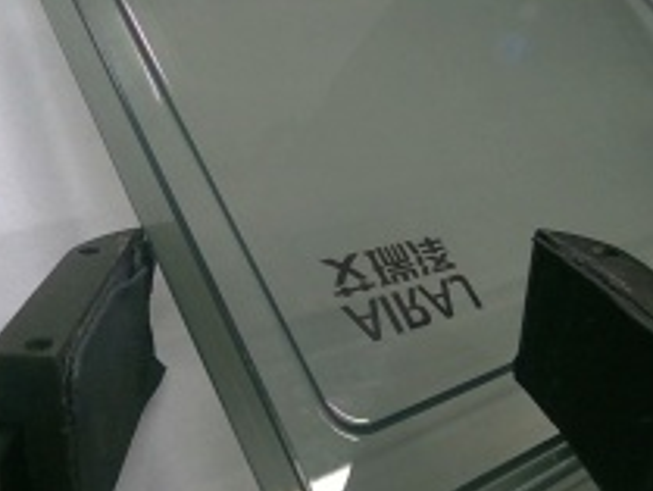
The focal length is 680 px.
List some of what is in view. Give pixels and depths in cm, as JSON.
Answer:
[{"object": "lid", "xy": [420, 101], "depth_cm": 16.3}]

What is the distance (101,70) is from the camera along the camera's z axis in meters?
0.123

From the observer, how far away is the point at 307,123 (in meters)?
0.139

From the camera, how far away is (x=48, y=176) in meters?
0.112

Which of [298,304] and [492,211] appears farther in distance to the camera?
[492,211]

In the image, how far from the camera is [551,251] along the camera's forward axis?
8.9 centimetres

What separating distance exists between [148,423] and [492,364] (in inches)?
2.52

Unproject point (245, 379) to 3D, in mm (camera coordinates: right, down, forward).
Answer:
(-13, 21, 102)

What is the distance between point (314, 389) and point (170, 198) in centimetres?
3.9

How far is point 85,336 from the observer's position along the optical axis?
0.208 feet

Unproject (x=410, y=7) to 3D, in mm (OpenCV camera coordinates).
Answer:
(21, -61, 179)

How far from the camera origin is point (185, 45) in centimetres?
13.1

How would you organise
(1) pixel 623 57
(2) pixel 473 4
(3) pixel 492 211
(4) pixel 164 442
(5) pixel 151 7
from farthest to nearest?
1. (1) pixel 623 57
2. (2) pixel 473 4
3. (3) pixel 492 211
4. (5) pixel 151 7
5. (4) pixel 164 442

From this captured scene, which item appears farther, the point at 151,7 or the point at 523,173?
the point at 523,173

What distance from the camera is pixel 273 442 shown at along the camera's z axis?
100 mm

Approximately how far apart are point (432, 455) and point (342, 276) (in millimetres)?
34

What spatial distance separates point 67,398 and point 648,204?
170 millimetres

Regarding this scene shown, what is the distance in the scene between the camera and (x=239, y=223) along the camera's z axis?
11.5 cm
